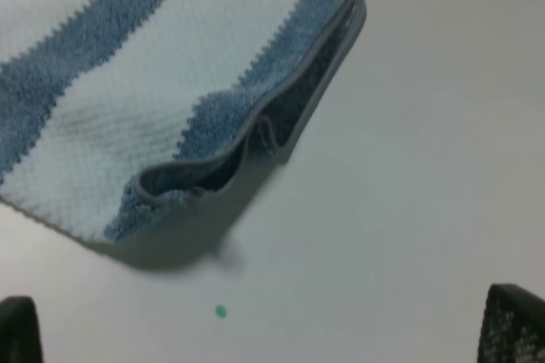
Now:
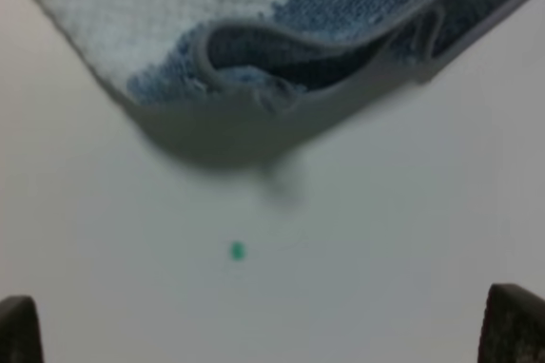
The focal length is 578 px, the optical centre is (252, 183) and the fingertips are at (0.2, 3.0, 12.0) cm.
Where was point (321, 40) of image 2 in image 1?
[207, 158]
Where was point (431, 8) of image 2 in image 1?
[260, 119]
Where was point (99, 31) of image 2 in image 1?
[75, 214]
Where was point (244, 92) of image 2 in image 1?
[173, 200]
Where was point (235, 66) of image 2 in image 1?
[163, 192]
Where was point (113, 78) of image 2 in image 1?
[94, 235]
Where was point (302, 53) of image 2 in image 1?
[200, 171]
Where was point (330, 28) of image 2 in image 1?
[210, 153]
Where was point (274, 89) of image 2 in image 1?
[189, 192]
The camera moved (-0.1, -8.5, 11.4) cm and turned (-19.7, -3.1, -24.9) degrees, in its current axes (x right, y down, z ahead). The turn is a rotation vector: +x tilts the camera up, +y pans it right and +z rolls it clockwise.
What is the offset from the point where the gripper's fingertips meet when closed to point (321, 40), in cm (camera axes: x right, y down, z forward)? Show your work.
Same point in image 1: (207, 158)
Lens distortion: small
Without the rotation = (207, 158) rotated by (19.7, 3.1, 24.9) degrees = (296, -57)
Parallax in y = -57 − 40 = -97 px
Pixels from centre = -57 − 183 = -240 px
Depth = (focal length × move down − pixels from centre × move ahead) / parallax = (578 × (-8.5) − (-240) × 11.4) / (-97) = (-4913 − (-2736)) / (-97) = -2177 / (-97) = 22.4 cm
Right of the camera = (x − centre x) × depth / focal length = (321 − 252) × 22.4 / 578 = 2.7 cm
Down from the camera = (y − centre y) × depth / focal length = (40 − 183) × 22.4 / 578 = -5.5 cm
From the fingertips = (right, down, depth) − fingertips = (2.7, -5.5, 22.4) − (0.2, 3.0, 12.0) = (2.5, -8.5, 10.4) cm
If I closed now, would that point be between the fingertips? no
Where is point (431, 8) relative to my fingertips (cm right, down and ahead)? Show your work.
Same point in image 1: (260, 119)
Lens distortion: small
Without the rotation = (260, 119) rotated by (19.7, 3.1, 24.9) degrees = (368, -75)
Parallax in y = -75 − 8 = -83 px
Pixels from centre = -75 − 183 = -258 px
Depth = (focal length × move down − pixels from centre × move ahead) / parallax = (578 × (-8.5) − (-258) × 11.4) / (-83) = (-4913 − (-2941.2)) / (-83) = -1971.8 / (-83) = 23.8 cm
Right of the camera = (x − centre x) × depth / focal length = (431 − 252) × 23.8 / 578 = 7.4 cm
Down from the camera = (y − centre y) × depth / focal length = (8 − 183) × 23.8 / 578 = -7.2 cm
From the fingertips = (right, down, depth) − fingertips = (7.4, -7.2, 23.8) − (0.2, 3.0, 12.0) = (7.2, -10.2, 11.8) cm
If I closed now, would that point be between the fingertips? no
